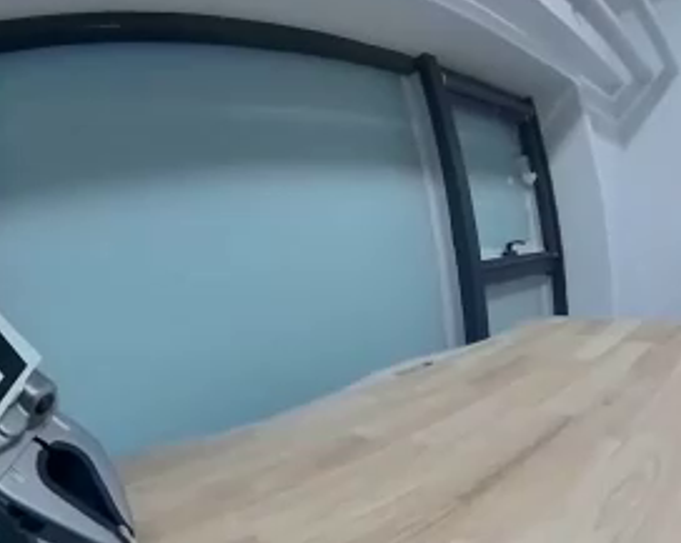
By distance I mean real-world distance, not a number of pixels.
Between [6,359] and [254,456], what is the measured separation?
14.39 inches

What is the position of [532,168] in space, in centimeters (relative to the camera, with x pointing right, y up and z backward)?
(102.9, 57.3, -209.3)

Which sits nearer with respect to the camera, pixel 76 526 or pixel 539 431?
pixel 76 526

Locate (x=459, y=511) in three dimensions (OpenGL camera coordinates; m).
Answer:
(0.117, -0.204, -0.298)

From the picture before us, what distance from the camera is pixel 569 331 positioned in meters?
0.98

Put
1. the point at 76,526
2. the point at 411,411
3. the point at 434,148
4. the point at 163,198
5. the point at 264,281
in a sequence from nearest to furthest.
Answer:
the point at 76,526, the point at 411,411, the point at 163,198, the point at 264,281, the point at 434,148

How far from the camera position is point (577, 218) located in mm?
1992

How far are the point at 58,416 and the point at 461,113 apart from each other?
193.2 cm

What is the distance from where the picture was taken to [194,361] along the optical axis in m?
0.91

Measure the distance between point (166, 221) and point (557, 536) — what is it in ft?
3.20

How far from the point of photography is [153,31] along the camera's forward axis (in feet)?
3.03

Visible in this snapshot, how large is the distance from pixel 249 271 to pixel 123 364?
1.389 feet

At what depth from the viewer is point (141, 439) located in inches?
31.09

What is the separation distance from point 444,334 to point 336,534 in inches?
51.68

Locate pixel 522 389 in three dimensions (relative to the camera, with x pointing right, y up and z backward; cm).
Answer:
(30.7, -17.8, -60.7)

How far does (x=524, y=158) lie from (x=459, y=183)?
2.759ft

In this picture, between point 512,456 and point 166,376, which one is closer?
point 512,456

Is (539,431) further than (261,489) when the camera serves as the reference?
Yes

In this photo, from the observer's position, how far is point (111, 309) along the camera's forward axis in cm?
80.4

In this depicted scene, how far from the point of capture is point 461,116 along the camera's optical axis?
1.78 meters

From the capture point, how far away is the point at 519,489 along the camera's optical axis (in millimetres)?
321

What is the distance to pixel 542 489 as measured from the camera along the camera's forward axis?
0.32m

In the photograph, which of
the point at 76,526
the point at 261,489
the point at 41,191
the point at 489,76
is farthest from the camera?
the point at 489,76
